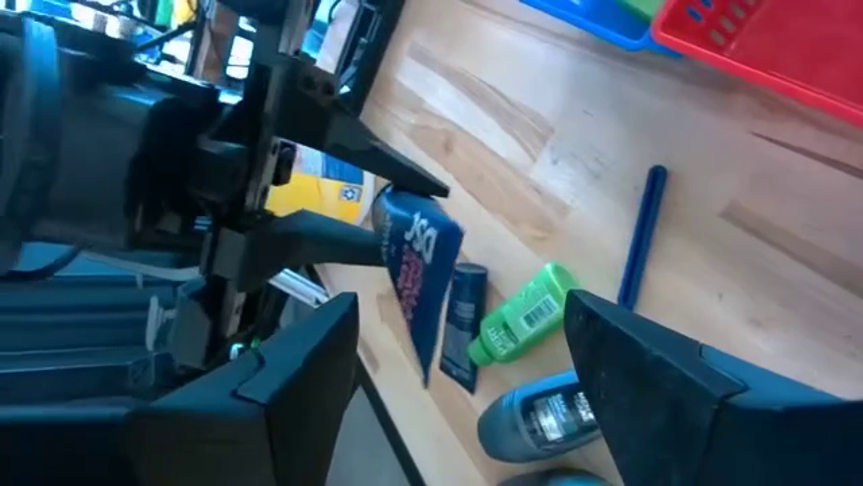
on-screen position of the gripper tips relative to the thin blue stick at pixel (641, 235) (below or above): Below.
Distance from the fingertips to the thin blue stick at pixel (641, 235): 0.20 m.
